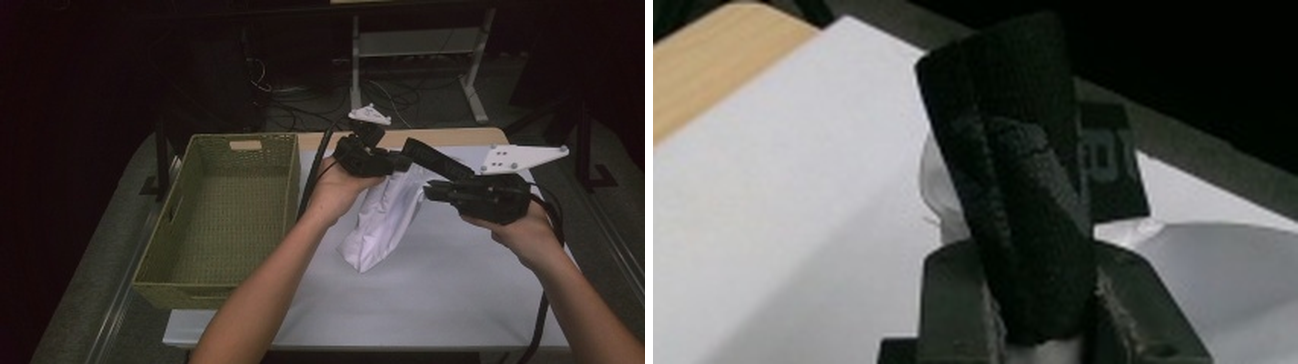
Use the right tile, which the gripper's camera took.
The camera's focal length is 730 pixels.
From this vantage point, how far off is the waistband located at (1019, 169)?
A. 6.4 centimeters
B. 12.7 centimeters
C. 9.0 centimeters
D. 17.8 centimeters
C

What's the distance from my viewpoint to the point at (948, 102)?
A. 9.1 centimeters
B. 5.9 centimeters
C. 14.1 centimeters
A

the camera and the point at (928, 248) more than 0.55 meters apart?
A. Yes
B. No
B

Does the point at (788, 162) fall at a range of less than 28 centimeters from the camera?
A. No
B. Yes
A

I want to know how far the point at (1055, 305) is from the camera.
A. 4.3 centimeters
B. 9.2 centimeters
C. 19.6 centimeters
B

